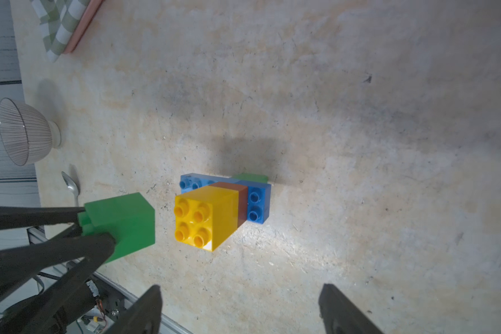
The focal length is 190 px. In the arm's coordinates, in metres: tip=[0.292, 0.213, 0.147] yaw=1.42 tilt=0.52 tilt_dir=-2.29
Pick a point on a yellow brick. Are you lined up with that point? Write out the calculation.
Yellow brick: pixel (206, 207)
Spot straight below the gripper: (297, 205)
Error right in the image: about -0.038 m
Error up in the image: about 0.028 m
Image right, in the arm's axes = (cos(yaw), sin(yaw)) = (cos(1.42), sin(1.42)) = (0.150, 0.989)
Image up, in the arm's axes = (-sin(yaw), cos(yaw)) = (-0.989, 0.150)
Move = error right * image right + error up * image up = -0.038 * (0.150, 0.989) + 0.028 * (-0.989, 0.150) = (-0.033, -0.033) m
Goal = tip + move = (0.292, 0.213) + (-0.033, -0.033) = (0.259, 0.180) m
Distance to move = sqrt((-0.033)^2 + (-0.033)^2) = 0.047 m
Lined up (within 0.02 m)? 0.047 >= 0.02, so no
